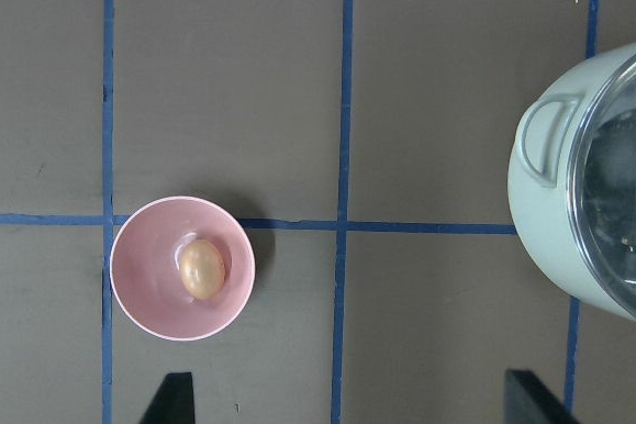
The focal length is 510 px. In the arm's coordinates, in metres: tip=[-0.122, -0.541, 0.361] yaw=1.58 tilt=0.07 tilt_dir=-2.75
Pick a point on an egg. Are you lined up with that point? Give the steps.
Egg: at (202, 267)
Spot straight below the gripper: (327, 242)
Offset right in the image ≈ -0.124 m
Offset up in the image ≈ -0.022 m
Image right, in the arm's axes = (cos(yaw), sin(yaw)) = (cos(1.58), sin(1.58)) = (-0.009, 1.000)
Image up, in the arm's axes = (-sin(yaw), cos(yaw)) = (-1.000, -0.009)
Move = offset right · image right + offset up · image up = -0.124 · (-0.009, 1.000) + (-0.022) · (-1.000, -0.009) = (0.023, -0.124) m
Goal = tip + move = (-0.122, -0.541) + (0.023, -0.124) = (-0.099, -0.665) m
Distance to move = √(0.023² + (-0.124)²) = 0.126 m
Lined up (within 0.02 m)? 0.126 ≥ 0.02, so no
